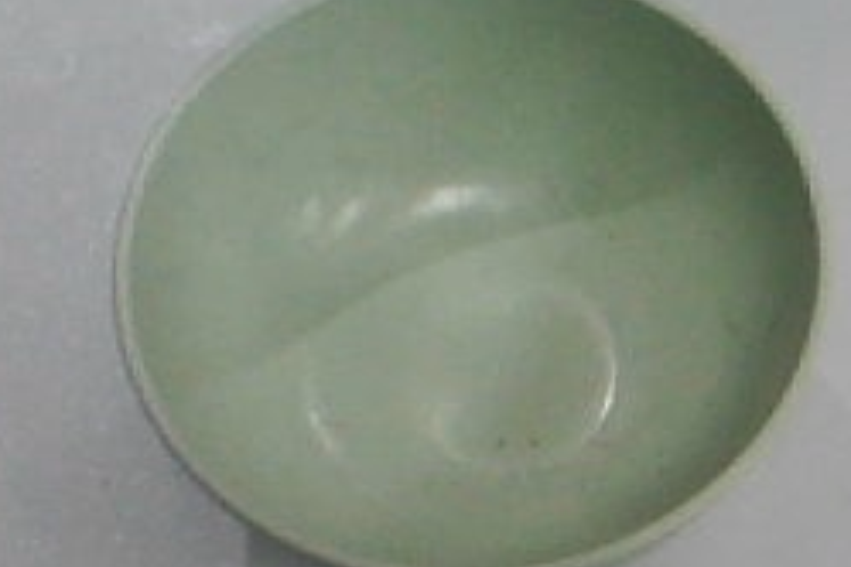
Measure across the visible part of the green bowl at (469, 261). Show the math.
Actual span ≈ 13.5 cm
Edge pixels: (121, 276), (818, 276)
Span in the image = 818 - 121 = 697 px
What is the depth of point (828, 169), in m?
0.406
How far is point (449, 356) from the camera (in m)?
0.379
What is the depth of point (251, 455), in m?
0.353
